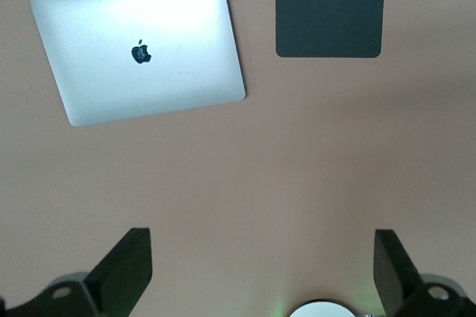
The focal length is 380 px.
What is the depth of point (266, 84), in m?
0.618
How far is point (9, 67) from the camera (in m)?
0.624
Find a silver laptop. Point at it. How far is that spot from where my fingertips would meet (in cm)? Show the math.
Where the fingertips would meet: pixel (262, 249), depth ≈ 16.4 cm
Silver laptop: pixel (140, 47), depth ≈ 60.1 cm
Forward = object depth − fingertip depth = 60.1 − 16.4 = 43.7 cm
Right of the fingertips ≈ -22.1 cm
Down from the fingertips ≈ -15.5 cm
Total distance = √(forward² + right² + down²) = √(43.7² + (-22.1)² + (-15.5)²) = 51.4 cm
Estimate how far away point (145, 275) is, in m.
0.147
